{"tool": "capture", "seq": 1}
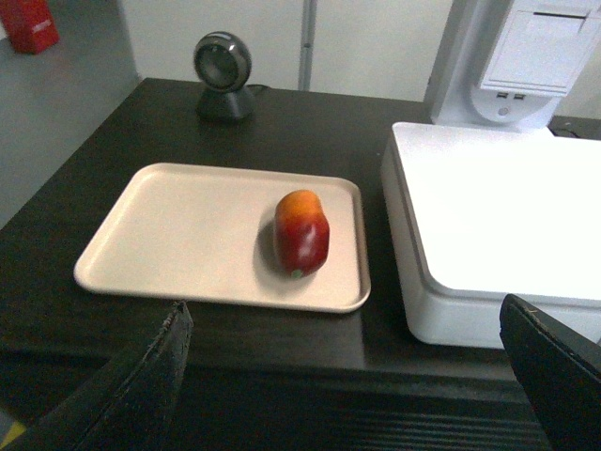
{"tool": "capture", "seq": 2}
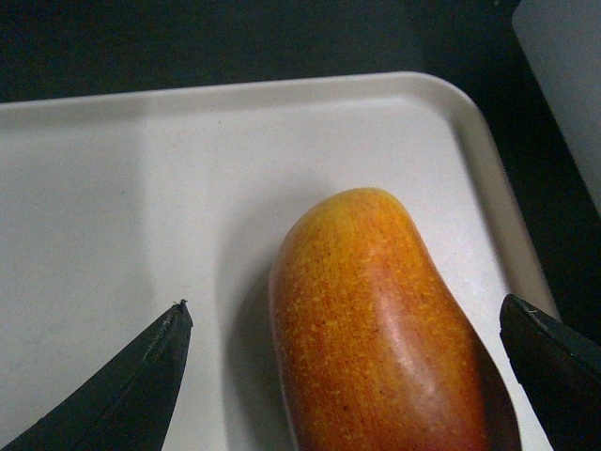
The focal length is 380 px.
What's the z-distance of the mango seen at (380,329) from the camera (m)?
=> About 0.089 m
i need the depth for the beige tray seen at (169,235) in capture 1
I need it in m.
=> About 0.432 m
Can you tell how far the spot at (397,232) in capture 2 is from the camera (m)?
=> About 0.105 m
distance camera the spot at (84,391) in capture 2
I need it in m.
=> About 0.070 m
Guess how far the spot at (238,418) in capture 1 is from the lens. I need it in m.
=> About 0.378 m
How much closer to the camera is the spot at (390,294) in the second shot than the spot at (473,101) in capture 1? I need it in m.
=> 0.440 m
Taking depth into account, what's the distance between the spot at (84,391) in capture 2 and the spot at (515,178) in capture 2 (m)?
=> About 0.175 m
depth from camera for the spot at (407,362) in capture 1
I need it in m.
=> About 0.341 m
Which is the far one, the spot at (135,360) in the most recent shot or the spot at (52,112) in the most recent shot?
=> The spot at (52,112) in the most recent shot
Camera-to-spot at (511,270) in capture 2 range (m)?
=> About 0.155 m
